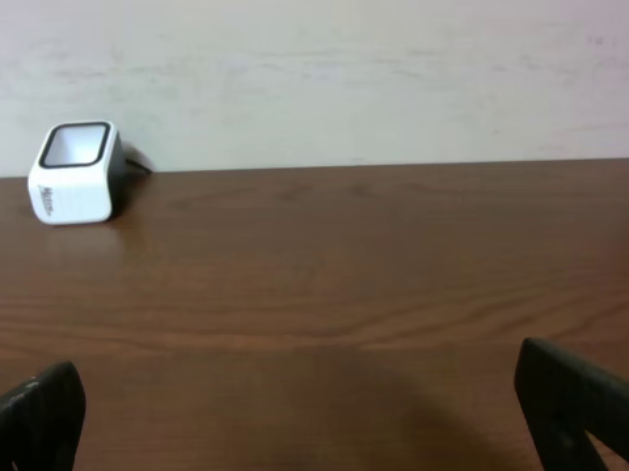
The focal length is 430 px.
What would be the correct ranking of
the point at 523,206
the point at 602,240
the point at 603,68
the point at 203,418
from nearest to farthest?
the point at 203,418
the point at 602,240
the point at 523,206
the point at 603,68

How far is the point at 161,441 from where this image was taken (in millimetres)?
255

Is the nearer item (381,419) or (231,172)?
(381,419)

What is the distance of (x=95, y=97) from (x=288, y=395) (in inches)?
18.57

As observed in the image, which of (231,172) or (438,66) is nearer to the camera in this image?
(438,66)

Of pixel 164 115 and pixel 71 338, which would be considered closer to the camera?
pixel 71 338

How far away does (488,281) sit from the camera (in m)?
0.40

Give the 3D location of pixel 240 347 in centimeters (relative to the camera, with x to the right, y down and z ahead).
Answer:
(-5.7, 8.6, 32.3)

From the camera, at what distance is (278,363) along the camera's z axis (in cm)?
31.0

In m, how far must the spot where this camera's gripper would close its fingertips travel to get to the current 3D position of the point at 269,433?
0.19

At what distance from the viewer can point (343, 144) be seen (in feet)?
1.96

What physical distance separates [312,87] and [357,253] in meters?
0.25

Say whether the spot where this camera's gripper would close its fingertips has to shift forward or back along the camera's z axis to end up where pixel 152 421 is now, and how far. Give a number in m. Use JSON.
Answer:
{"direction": "forward", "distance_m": 0.171}

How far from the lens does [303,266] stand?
413mm

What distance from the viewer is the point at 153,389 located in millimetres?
288

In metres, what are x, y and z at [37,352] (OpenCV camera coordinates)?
(-0.213, 0.090, 0.311)

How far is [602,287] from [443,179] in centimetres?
24.6

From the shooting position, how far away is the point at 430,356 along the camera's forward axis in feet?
1.04

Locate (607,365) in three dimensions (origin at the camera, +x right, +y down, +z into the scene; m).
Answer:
(0.209, 0.093, 0.316)

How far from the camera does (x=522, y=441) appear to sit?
0.26 m

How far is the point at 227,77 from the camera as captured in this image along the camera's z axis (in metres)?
0.54

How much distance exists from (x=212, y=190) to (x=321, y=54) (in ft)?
0.73

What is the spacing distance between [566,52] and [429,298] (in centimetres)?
40.4

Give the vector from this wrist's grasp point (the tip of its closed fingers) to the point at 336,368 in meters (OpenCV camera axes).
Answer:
(0.021, 0.061, 0.213)

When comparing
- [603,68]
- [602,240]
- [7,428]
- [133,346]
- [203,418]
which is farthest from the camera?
[603,68]

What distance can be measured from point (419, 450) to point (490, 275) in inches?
7.95

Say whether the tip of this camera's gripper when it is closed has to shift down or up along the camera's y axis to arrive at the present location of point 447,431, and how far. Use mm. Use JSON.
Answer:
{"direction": "down", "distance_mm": 87}
